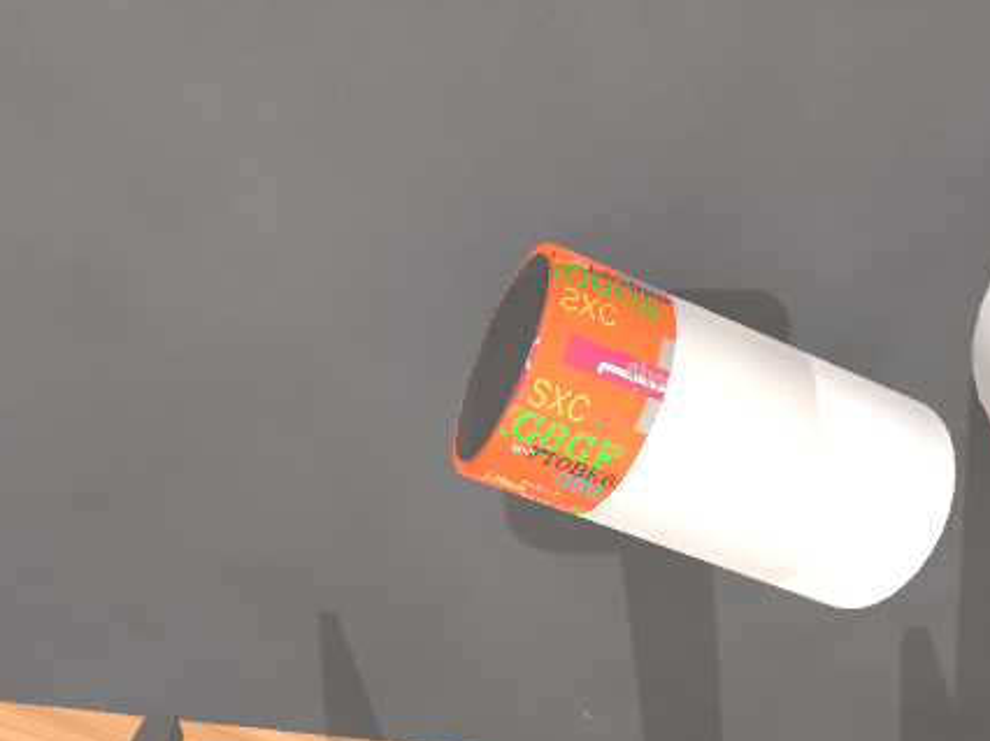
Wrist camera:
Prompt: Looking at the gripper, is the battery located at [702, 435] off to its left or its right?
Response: Right

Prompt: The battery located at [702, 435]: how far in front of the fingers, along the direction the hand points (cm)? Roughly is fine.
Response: Approximately 2 cm

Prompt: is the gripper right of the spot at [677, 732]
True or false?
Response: False

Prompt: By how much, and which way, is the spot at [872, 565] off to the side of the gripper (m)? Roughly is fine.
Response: 0.03 m to the right

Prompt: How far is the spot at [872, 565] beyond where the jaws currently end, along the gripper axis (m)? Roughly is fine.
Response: Approximately 0.02 m

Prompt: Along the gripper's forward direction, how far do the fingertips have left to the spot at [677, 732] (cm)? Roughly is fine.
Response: Approximately 5 cm

